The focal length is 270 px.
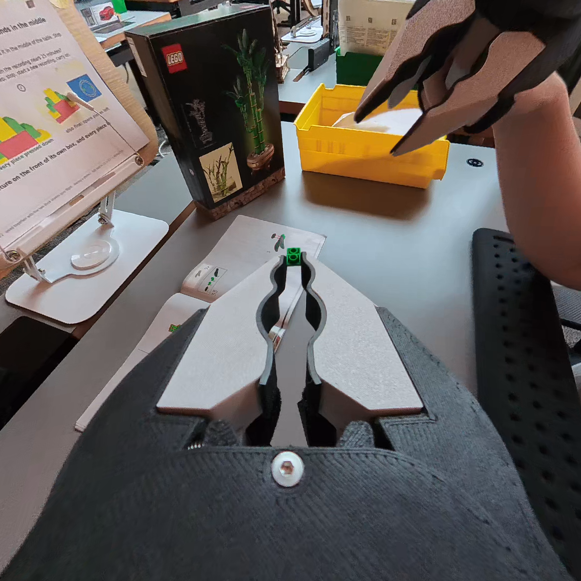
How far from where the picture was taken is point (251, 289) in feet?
0.346

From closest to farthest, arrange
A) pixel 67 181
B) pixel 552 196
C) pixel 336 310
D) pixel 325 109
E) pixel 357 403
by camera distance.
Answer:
pixel 357 403, pixel 336 310, pixel 552 196, pixel 67 181, pixel 325 109

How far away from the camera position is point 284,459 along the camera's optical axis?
5.4 cm

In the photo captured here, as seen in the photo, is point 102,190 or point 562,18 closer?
point 562,18

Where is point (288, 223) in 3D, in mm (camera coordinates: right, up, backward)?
(-3, 125, -496)

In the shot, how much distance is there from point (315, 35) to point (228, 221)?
45.04 inches

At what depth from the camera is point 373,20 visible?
1.999 feet

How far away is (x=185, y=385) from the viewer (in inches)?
2.81

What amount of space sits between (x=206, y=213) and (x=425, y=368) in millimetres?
506

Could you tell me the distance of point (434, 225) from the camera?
47.7cm

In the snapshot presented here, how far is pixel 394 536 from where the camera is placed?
43 mm

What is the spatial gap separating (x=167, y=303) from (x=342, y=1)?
0.791 m

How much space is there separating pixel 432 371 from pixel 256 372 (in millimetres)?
47

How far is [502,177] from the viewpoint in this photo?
0.985ft

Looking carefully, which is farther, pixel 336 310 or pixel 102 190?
pixel 102 190

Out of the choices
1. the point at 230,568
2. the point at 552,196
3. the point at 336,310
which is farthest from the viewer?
the point at 552,196

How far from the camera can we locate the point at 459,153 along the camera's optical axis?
606mm

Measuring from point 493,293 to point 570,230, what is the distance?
0.109 m

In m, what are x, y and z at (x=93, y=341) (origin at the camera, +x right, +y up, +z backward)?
(-0.268, -0.068, -0.376)

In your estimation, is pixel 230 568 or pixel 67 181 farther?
pixel 67 181

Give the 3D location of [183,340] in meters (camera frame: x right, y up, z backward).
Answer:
(-0.033, -0.015, -0.084)

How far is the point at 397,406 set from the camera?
6.5cm

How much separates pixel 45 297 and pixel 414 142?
1.728 ft
